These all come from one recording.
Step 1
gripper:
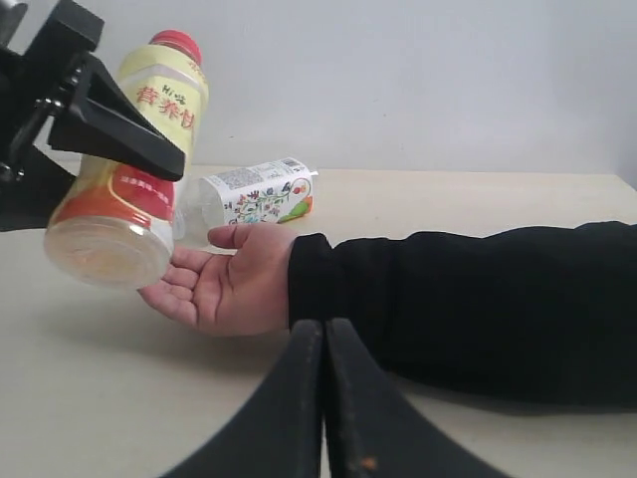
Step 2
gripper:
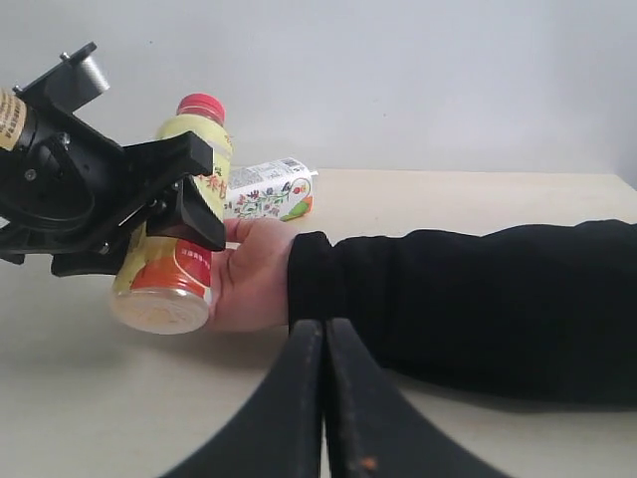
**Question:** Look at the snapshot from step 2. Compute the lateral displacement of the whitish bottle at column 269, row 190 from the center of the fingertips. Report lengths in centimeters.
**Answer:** For the whitish bottle at column 269, row 190: 5 cm left.

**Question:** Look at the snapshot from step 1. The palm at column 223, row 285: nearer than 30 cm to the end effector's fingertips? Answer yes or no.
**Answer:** yes

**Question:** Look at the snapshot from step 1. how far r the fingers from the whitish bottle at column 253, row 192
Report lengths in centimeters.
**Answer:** The fingertips are 38 cm from the whitish bottle at column 253, row 192.

